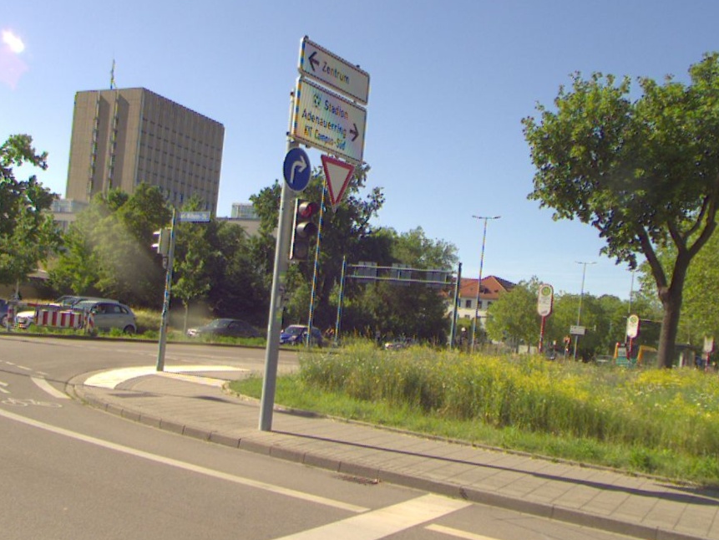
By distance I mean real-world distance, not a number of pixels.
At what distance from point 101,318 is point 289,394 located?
23.1 m

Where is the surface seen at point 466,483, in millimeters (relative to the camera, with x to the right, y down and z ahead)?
(1196, 2325, 9298)

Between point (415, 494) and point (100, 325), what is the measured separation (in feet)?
94.9

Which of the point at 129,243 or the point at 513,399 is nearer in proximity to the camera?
the point at 513,399

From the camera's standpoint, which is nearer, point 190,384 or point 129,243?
point 190,384

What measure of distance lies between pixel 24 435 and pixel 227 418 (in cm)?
358

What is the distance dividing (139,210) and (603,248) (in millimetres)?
49962

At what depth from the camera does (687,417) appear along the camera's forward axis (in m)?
13.0

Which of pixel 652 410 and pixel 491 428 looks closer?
pixel 491 428

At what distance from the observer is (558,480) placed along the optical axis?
10.2m

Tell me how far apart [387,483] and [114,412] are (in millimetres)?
4947

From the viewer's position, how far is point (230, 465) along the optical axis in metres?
9.12

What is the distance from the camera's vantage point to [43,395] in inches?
519

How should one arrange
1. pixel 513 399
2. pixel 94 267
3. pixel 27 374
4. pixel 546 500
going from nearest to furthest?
1. pixel 546 500
2. pixel 513 399
3. pixel 27 374
4. pixel 94 267

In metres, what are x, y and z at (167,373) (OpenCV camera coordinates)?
(-4.27, 2.21, 17.87)

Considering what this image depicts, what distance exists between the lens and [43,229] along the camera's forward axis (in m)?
56.8

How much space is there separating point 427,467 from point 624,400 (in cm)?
663

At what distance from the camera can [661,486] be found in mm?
10565

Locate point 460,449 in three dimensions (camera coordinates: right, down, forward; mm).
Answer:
(1421, 2462, 11741)

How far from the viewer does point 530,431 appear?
13237 millimetres

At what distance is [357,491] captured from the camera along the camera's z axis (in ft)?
27.9

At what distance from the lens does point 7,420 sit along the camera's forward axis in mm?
10114

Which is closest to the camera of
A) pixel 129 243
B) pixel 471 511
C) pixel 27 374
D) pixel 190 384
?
pixel 471 511
